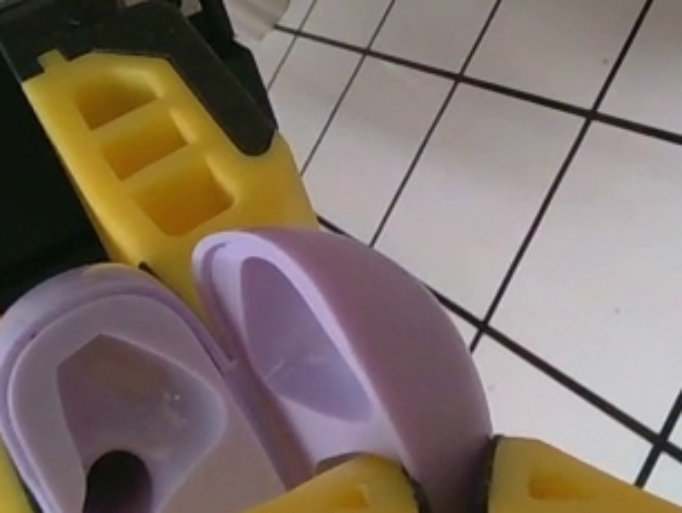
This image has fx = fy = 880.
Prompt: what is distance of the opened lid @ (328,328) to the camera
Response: 83 mm

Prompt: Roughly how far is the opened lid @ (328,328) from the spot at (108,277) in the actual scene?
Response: 22 mm

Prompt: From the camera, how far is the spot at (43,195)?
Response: 155 mm

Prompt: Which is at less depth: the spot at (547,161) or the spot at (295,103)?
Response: the spot at (547,161)

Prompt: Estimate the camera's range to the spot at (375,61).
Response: 514 mm

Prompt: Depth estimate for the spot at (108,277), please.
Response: 87 mm

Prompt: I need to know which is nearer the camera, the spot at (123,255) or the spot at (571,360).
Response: the spot at (123,255)

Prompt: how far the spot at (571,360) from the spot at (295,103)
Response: 307 mm

